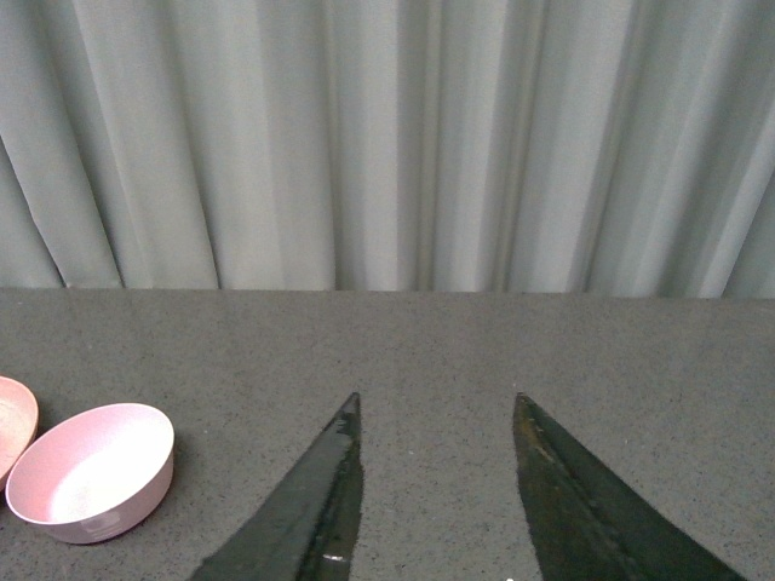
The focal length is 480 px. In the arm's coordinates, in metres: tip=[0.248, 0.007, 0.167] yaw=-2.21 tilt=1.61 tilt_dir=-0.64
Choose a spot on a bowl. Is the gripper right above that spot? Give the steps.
Bowl: at (90, 473)
Going straight down, the gripper lands: below the image
Error right in the image: about -0.277 m
Error up in the image: about 0.223 m
Image right, in the arm's axes = (cos(yaw), sin(yaw)) = (cos(-2.21), sin(-2.21)) = (-0.597, -0.803)
Image up, in the arm's axes = (-sin(yaw), cos(yaw)) = (0.803, -0.597)
Move = error right * image right + error up * image up = -0.277 * (-0.597, -0.803) + 0.223 * (0.803, -0.597) = (0.344, 0.089) m
New position = tip + move = (0.248, 0.007) + (0.344, 0.089) = (0.592, 0.096) m
Length of the move = sqrt(0.344^2 + 0.089^2) = 0.355 m
Lined up (within 0.02 m)? 0.355 >= 0.02, so no
